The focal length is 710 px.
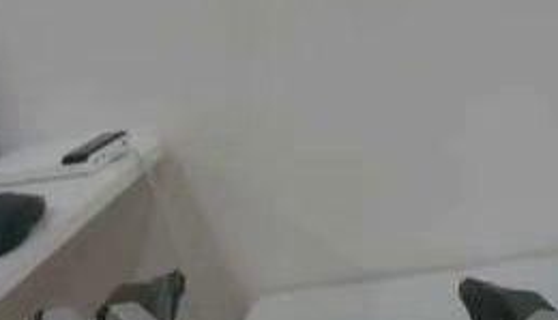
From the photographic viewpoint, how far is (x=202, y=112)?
0.790m

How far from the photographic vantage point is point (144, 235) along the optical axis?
2.797 feet

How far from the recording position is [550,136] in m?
0.711

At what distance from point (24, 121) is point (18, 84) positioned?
4.4 centimetres

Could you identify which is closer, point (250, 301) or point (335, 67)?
point (335, 67)

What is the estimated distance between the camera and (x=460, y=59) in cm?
70.9

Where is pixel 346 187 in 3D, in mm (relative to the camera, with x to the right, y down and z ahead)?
(75, 30, 777)

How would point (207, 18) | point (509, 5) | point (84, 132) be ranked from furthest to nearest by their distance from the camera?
1. point (84, 132)
2. point (207, 18)
3. point (509, 5)

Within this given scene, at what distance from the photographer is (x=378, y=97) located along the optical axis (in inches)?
29.13

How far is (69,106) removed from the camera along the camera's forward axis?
0.825m

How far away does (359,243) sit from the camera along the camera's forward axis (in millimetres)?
793

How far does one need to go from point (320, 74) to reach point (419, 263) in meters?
0.234

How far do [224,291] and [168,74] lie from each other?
26.4 cm

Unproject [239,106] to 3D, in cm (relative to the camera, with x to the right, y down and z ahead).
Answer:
(-4.3, -6.0, 77.8)

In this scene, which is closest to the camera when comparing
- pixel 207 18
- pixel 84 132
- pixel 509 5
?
pixel 509 5

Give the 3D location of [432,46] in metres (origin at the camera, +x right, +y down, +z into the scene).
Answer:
(0.157, -0.116, 0.711)

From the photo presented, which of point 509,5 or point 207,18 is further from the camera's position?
point 207,18

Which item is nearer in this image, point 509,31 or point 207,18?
point 509,31

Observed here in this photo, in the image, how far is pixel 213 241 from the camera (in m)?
0.833

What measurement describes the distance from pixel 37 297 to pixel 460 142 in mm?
561

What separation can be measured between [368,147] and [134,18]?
0.293 m

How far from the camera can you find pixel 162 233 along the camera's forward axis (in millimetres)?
846

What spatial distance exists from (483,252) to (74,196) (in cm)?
42.7
